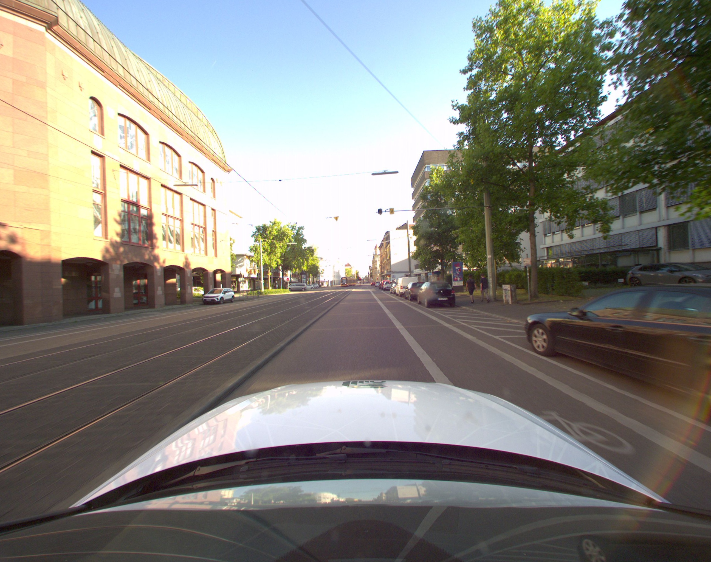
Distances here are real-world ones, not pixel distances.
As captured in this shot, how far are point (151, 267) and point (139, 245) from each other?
1.76 metres

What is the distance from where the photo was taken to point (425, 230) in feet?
94.7

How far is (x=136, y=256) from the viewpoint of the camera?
19.6 metres

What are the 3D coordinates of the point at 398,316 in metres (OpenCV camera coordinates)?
(1.70, 1.63, 11.90)

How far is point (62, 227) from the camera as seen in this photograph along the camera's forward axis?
48.8 ft

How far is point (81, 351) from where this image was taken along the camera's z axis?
288 inches

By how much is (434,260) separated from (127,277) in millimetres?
28987

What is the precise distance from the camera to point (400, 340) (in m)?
7.12

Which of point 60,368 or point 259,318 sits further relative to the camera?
point 259,318

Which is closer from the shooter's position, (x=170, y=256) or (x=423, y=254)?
(x=170, y=256)

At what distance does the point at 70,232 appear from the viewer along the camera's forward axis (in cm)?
1522

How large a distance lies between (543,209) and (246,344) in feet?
49.5

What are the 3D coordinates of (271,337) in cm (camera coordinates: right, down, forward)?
(-266, 169, 790)

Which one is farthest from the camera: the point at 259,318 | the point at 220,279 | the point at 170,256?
the point at 220,279

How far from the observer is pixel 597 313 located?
13.9 ft

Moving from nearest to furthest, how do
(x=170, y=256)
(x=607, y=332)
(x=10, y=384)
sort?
(x=607, y=332), (x=10, y=384), (x=170, y=256)

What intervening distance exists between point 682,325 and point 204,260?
106 ft

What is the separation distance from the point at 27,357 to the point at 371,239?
3888 centimetres

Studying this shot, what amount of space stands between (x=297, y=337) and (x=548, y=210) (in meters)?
13.9

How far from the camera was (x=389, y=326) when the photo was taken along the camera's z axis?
30.8 feet

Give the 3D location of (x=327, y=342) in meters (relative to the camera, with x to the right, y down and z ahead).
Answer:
(-0.90, 1.67, 7.16)

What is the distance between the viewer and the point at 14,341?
10850mm
